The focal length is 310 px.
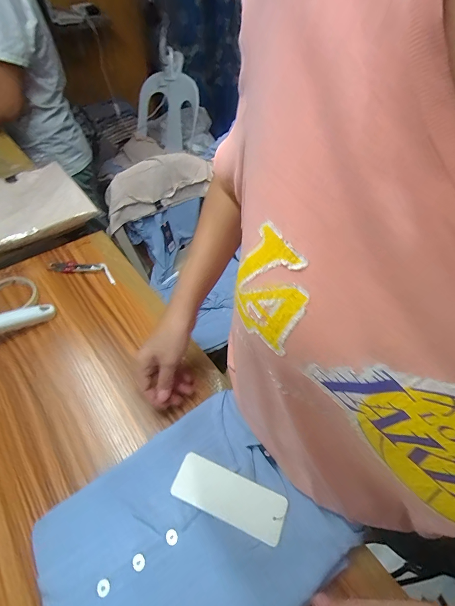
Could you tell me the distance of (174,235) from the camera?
1162 mm

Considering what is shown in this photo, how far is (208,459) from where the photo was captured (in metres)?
0.353

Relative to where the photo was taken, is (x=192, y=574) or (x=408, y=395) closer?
(x=408, y=395)

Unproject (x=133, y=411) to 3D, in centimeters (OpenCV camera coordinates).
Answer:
(-12.6, 14.6, 41.7)

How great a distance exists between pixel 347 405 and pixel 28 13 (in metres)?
1.105

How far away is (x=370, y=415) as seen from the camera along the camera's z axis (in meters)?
0.153

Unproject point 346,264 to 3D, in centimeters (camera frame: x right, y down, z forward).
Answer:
(5.6, -1.8, 14.7)

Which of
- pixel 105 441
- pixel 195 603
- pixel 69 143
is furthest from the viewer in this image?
pixel 69 143

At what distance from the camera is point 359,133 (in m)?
0.135

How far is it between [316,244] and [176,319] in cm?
24.9

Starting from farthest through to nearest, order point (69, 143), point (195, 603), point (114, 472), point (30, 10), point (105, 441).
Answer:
point (69, 143), point (30, 10), point (105, 441), point (114, 472), point (195, 603)

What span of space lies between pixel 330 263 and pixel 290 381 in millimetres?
83

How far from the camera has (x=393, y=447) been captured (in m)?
0.149

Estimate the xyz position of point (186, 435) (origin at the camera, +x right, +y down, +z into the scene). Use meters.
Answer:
(-0.048, 0.157, 0.364)

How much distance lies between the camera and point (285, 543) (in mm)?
308

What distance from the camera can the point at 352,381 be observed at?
0.156m

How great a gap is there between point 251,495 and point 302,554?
6.9 centimetres

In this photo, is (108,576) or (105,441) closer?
(108,576)

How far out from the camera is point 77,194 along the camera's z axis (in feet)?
2.133

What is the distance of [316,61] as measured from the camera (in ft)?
0.474

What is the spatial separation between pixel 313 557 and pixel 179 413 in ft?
0.701

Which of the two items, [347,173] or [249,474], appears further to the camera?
[249,474]

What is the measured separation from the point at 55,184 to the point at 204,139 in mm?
1420
